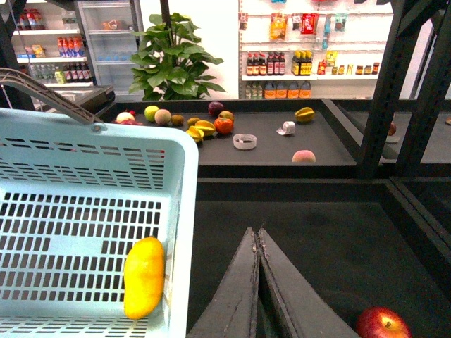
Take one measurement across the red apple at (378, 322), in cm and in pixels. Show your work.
Actual size ≈ 7.5 cm
Opposite edges: (356, 322), (404, 322)
Size in the image = 404 - 356 = 48 px
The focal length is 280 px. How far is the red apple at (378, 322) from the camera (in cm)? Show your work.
Distance from the camera = focal length · actual size / size in the image = 280 · 7.5 / 48 = 43.8 cm
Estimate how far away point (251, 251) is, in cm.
8.4
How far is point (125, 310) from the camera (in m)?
0.412
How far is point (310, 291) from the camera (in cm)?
6.9
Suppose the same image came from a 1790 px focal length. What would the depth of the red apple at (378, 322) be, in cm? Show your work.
Distance from the camera = focal length · actual size / size in the image = 1790 · 7.5 / 48 = 279.7 cm
